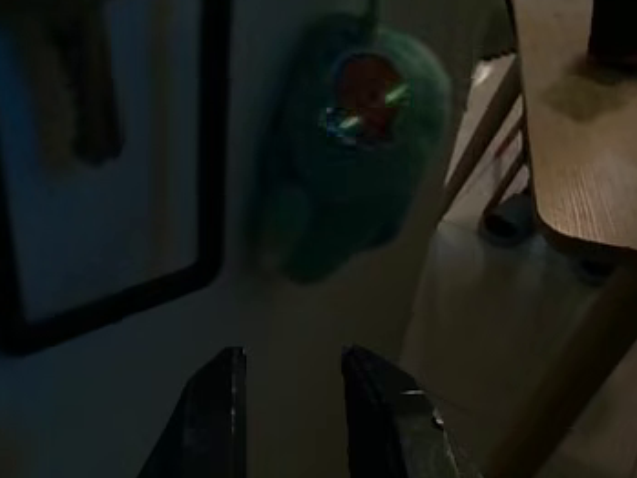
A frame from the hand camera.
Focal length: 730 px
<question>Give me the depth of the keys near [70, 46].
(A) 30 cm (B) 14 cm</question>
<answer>B</answer>
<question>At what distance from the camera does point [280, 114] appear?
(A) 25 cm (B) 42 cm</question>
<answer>A</answer>
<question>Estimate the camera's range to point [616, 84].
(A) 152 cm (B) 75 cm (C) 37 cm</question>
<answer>B</answer>
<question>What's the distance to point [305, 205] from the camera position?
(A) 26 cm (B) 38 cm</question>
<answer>A</answer>
